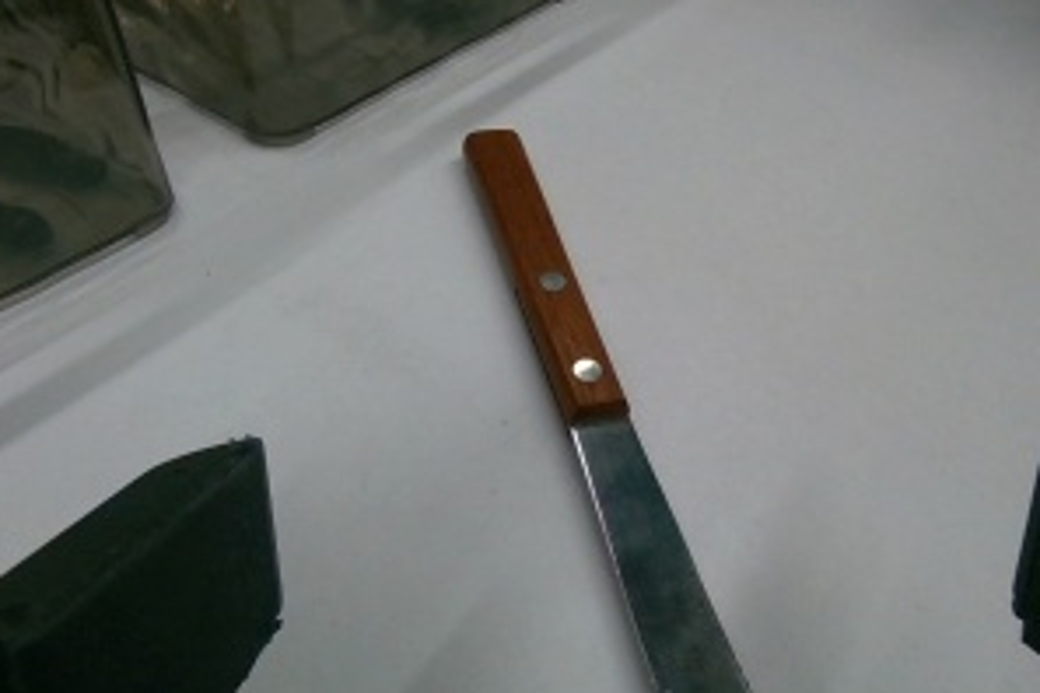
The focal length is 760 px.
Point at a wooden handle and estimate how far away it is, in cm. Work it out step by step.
Location: (555, 306)
Edges: (515, 287), (570, 264)
Span in the image = √((570 − 515)² + (287 − 264)²) = 60 px
True span ≈ 1.4 cm
Distance = focal length × true span ÷ span in the image = 760 × 1.4 ÷ 60 = 17.7 cm
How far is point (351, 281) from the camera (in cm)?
17.7
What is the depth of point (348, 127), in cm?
21.3
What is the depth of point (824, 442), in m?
0.17
